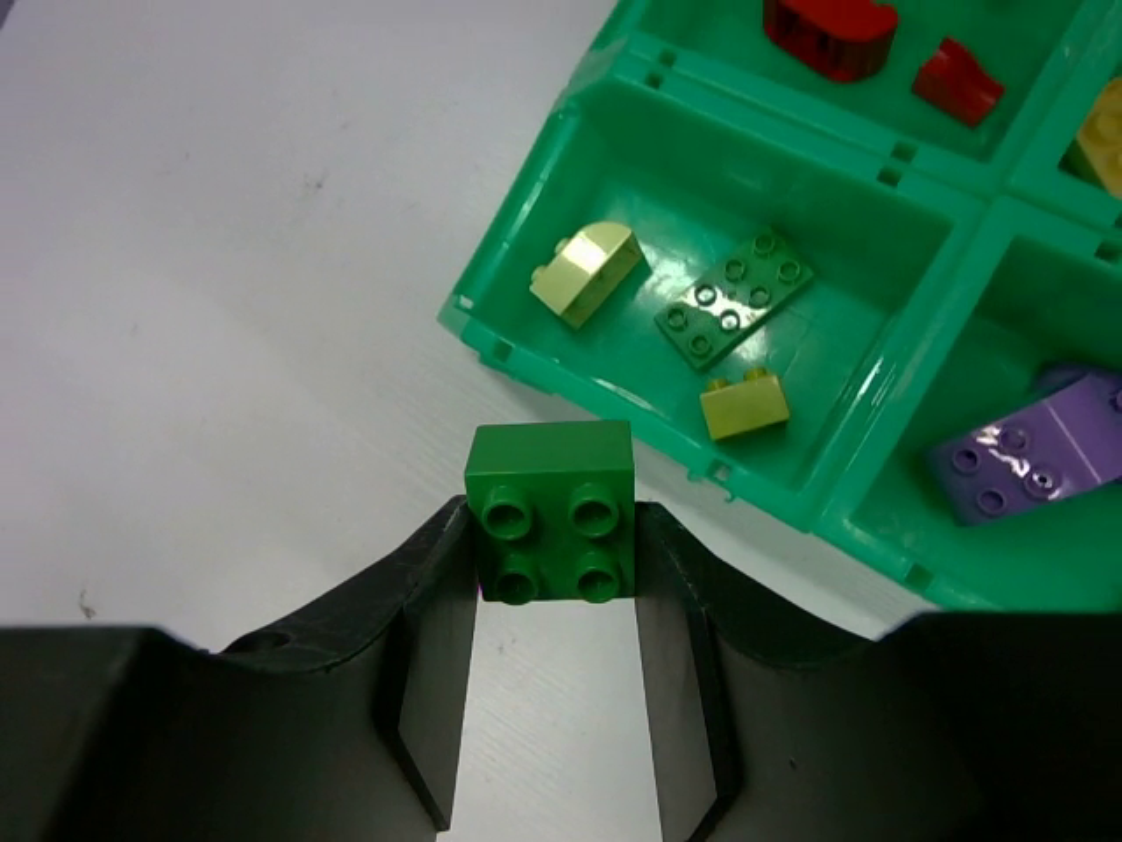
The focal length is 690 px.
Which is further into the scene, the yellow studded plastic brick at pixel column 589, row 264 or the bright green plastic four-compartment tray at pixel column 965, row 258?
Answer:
The yellow studded plastic brick.
